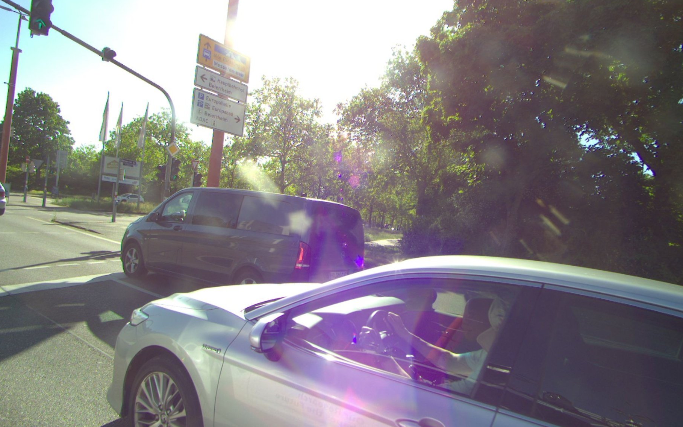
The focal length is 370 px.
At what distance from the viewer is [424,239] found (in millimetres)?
17124

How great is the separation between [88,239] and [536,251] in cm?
1569

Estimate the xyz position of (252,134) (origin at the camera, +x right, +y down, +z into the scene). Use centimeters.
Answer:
(-815, -694, 3414)

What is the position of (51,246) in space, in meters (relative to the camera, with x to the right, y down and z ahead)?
(-7.91, 0.88, 10.11)

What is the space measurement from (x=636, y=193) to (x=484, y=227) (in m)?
5.39

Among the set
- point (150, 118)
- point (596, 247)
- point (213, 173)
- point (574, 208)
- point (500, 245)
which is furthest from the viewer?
point (213, 173)

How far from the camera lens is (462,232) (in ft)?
51.2

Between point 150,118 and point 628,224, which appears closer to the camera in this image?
point 628,224

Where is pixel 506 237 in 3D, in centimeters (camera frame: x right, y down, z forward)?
(609, 87, 1371)

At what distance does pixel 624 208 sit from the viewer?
14.7m

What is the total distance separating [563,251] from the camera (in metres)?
12.8

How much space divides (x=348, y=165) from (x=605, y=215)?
19.8 m

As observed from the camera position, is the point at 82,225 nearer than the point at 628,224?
No

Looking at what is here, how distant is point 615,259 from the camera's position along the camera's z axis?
11288 mm

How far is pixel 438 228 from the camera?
1666 cm

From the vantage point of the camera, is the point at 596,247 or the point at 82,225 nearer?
the point at 596,247

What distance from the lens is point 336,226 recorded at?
17.7 ft

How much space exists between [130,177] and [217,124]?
87.5 ft

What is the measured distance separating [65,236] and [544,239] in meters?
17.4

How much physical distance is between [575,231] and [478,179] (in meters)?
3.70

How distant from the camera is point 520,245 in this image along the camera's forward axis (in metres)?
14.8

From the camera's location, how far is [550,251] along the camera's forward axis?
13.0 metres

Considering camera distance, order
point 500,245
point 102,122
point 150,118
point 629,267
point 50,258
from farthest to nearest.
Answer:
point 150,118 → point 102,122 → point 500,245 → point 629,267 → point 50,258
